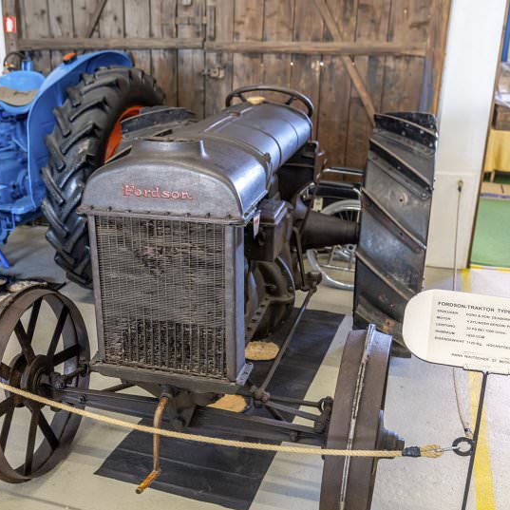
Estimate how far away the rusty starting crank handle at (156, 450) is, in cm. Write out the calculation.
Endpoints: (167, 394), (143, 492)
Physical size ≈ 34.3 cm
Apparent size = √((167 − 143)² + (492 − 394)²) = 101 px
Focal length ≈ 710 px
Depth = focal length × physical size / apparent size = 710 × 34.3 / 101 = 241.1 cm
